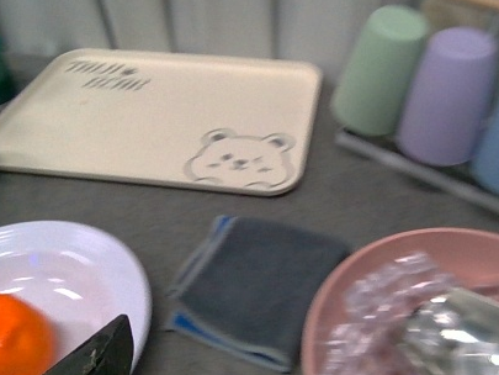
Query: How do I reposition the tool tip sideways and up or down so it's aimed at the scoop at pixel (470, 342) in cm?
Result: right by 10.5 / down by 14.3
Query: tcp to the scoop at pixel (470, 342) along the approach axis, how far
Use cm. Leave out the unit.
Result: 14.3
